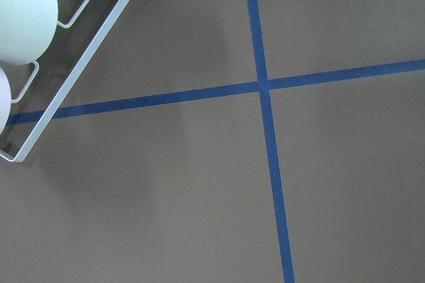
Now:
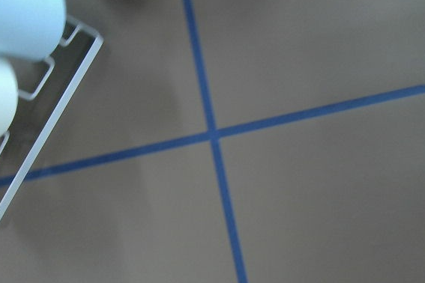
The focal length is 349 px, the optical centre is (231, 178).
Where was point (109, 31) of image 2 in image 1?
out of view
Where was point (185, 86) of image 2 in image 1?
[237, 28]
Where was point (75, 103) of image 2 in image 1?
[114, 37]
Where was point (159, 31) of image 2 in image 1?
out of view
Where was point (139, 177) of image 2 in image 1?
[178, 125]
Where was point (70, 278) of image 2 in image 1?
[97, 227]
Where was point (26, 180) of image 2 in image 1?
[55, 117]
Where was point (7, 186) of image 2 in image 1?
[34, 122]
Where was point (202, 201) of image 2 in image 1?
[245, 157]
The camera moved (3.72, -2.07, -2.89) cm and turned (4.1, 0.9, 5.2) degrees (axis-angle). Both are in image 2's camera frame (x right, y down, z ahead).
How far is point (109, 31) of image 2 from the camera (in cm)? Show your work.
In image 1: out of view, so can't triangulate
Depth ≈ 37.3 cm
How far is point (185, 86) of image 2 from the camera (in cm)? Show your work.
In image 1: (237, 28)
Lens distortion: small
Without the rotation = (237, 28) rotated by (-4.1, -0.9, -5.2) degrees = (219, 57)
Disparity in x = 219 - 185 = 34 px
Pixels from centre = 219 - 231 = -12 px
Depth = (focal length * move right - pixels from centre * move ahead) / disparity = (349 * 3.72 - (-12) * (-2.89)) / 34 = (1298.28 - 34.68) / 34 = 1263.6 / 34 = 37.2 cm
